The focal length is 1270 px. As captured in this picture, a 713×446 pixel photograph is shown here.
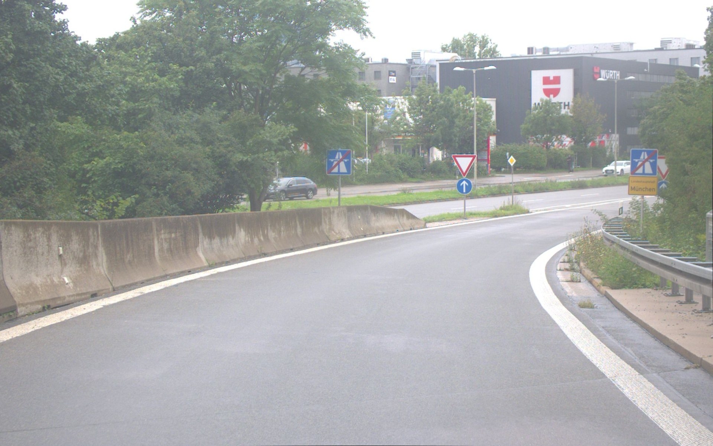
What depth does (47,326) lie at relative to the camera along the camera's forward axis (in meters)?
13.4

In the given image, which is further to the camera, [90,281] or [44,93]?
[44,93]

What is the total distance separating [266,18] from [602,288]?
19.9 metres

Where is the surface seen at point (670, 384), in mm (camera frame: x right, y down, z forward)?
(2591, 1349, 10411)

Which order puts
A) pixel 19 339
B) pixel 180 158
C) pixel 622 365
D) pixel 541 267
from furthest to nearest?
pixel 180 158, pixel 541 267, pixel 19 339, pixel 622 365

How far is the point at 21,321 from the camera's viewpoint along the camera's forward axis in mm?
13857

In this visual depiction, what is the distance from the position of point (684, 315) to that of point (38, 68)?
413 inches

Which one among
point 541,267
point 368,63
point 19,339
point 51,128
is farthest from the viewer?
point 368,63

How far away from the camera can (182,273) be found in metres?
21.3

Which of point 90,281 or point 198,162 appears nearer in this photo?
point 90,281

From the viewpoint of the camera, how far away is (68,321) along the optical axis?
14.0 metres

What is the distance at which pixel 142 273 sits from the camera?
19.1m

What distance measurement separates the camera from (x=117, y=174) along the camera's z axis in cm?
3234

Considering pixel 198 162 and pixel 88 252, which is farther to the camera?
pixel 198 162

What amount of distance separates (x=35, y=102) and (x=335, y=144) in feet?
77.8

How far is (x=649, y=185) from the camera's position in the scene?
39.8 metres

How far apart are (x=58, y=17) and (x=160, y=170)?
12.0m

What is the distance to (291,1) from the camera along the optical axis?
37.6 m

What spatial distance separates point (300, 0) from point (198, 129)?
22.2 feet

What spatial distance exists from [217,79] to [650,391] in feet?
90.5

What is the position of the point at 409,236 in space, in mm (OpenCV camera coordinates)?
(1629, 520, 37802)

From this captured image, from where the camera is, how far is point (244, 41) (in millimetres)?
40963

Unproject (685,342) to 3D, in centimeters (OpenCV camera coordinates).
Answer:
(333, 124, 1277)
